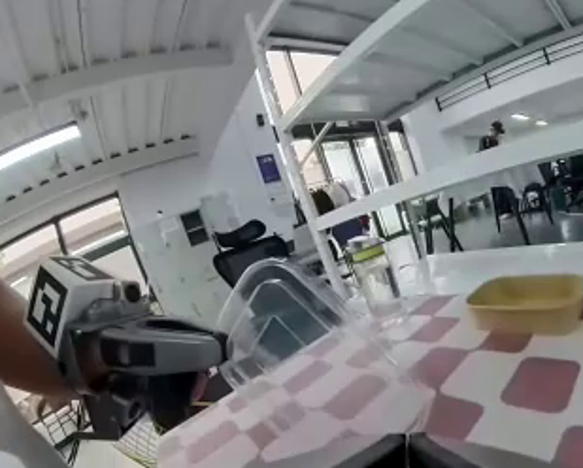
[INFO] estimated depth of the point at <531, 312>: 25 centimetres
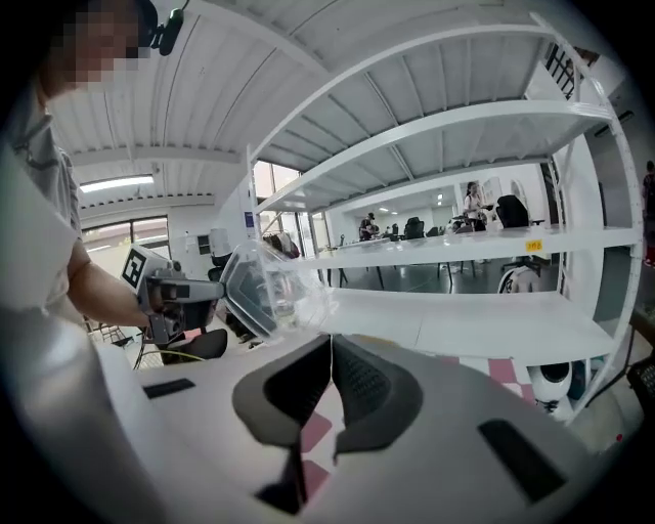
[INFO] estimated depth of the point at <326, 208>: 136 centimetres
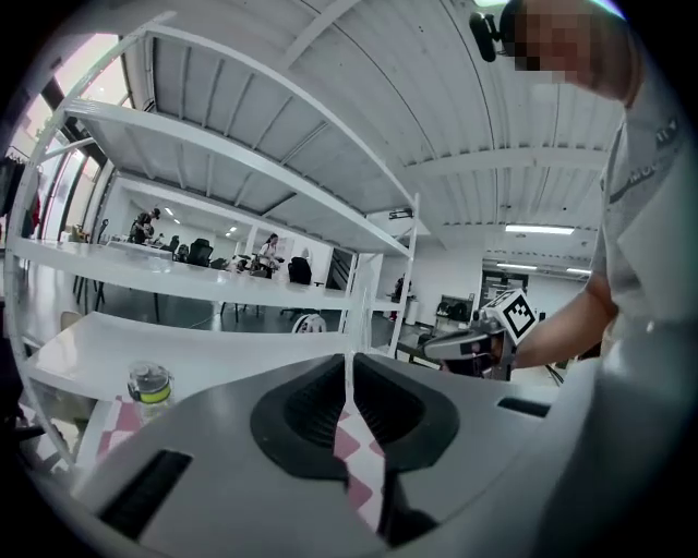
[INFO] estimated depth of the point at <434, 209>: 308 centimetres
